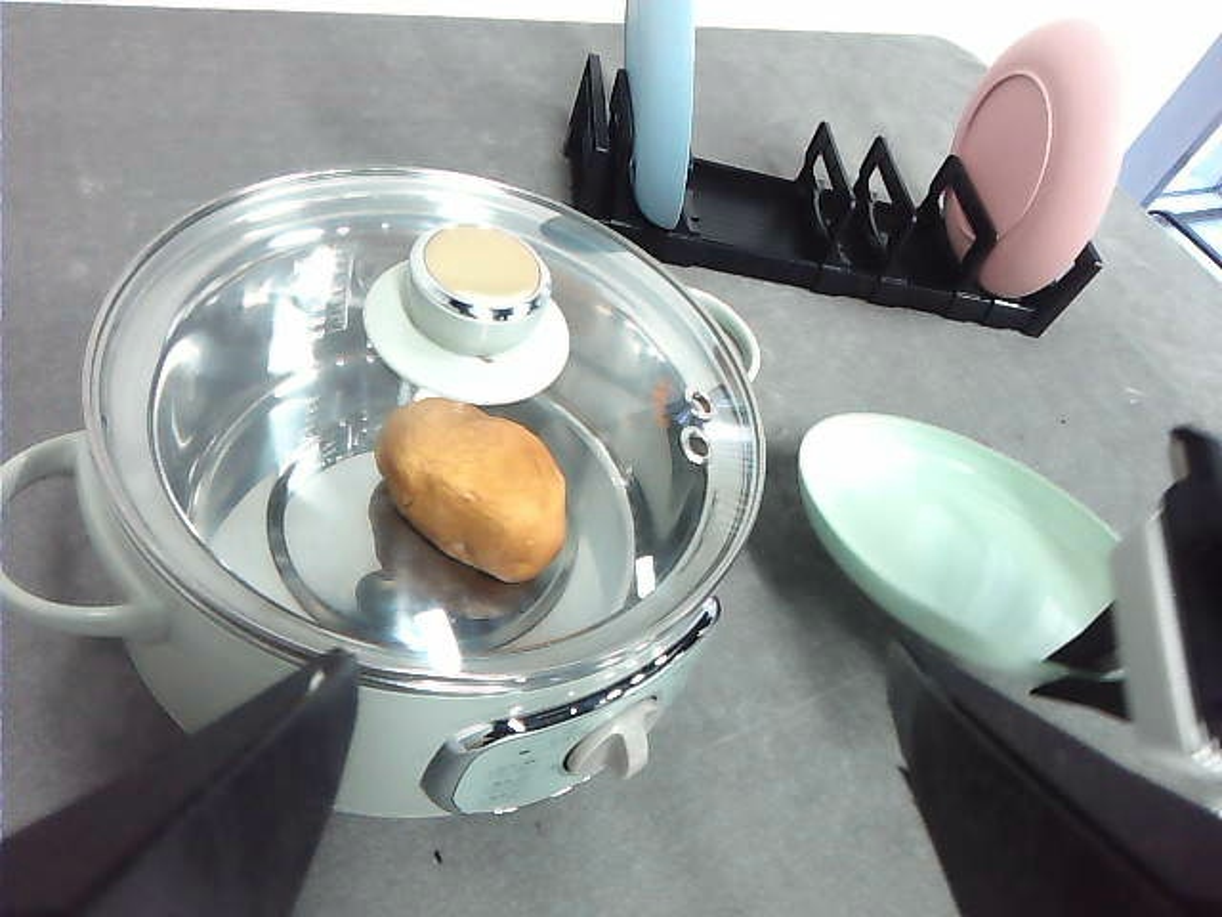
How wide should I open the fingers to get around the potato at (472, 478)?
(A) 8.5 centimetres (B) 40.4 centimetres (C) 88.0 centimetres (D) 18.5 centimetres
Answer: A
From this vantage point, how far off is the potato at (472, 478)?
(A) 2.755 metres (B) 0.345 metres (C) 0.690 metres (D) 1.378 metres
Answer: B
